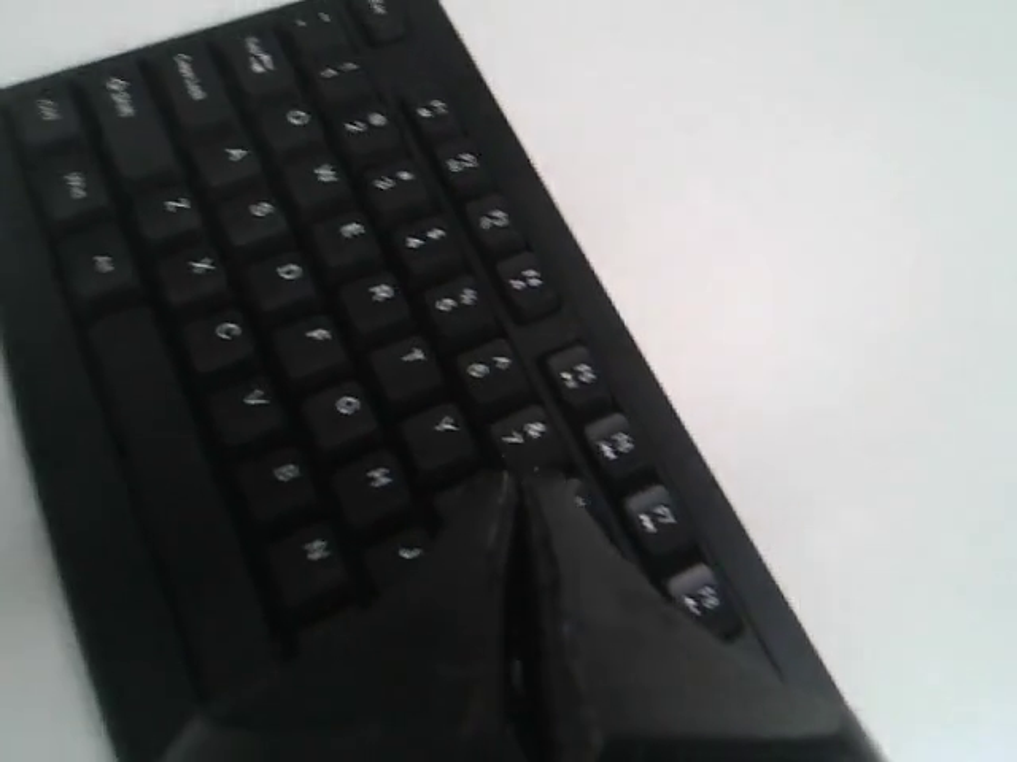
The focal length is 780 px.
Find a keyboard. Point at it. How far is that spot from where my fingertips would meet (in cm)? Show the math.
Where the fingertips would meet: pixel (517, 569), depth ≈ 12.0 cm
Keyboard: pixel (302, 297), depth ≈ 20.0 cm
Ahead = object depth - fingertip depth = 20.0 - 12.0 = 8.0 cm
Right of the fingertips ≈ -5.4 cm
Down from the fingertips ≈ -4.7 cm
Total distance = sqrt(ahead^2 + right^2 + down^2) = sqrt(8.0^2 + (-5.4)^2 + (-4.7)^2) = 10.7 cm
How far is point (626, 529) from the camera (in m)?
0.187
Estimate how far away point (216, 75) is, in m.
0.223
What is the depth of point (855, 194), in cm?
25.6
